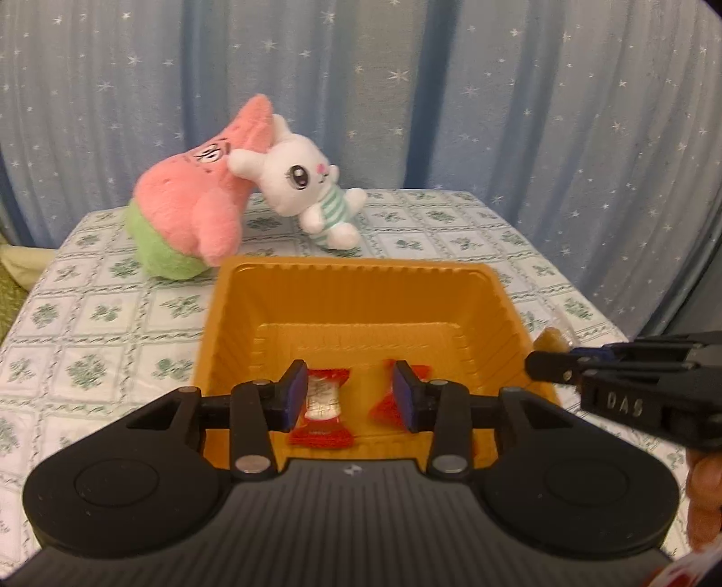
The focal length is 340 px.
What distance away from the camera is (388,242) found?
0.48 metres

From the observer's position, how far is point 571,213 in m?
0.72

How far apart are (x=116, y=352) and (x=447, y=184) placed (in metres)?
0.69

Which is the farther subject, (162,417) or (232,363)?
(232,363)

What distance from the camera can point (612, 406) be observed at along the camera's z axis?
3.90 inches

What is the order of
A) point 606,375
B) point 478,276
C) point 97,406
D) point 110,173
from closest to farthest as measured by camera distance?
point 606,375
point 97,406
point 478,276
point 110,173

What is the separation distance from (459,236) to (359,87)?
0.32 metres

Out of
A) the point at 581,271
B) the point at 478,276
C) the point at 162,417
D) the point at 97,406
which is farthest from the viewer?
the point at 581,271

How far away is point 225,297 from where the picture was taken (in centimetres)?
26.1

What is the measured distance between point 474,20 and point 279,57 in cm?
38.9

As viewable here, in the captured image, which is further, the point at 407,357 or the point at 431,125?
the point at 431,125

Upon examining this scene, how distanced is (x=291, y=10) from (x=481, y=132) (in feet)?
1.51

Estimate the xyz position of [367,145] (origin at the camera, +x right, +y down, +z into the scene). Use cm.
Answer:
(2.9, -26.0, 58.7)

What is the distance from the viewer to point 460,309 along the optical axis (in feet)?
1.14

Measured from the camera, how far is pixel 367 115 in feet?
1.82

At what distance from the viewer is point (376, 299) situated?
331 millimetres

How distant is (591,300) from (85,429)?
1.38 m

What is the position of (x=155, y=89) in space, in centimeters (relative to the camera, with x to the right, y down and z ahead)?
(-41.8, -41.8, 53.4)

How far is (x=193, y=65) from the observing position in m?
0.56

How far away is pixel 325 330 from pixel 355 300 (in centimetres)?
4.3

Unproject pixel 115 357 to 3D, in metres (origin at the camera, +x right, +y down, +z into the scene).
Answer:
(-0.236, 0.072, 0.270)

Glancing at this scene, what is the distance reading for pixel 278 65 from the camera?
535 millimetres
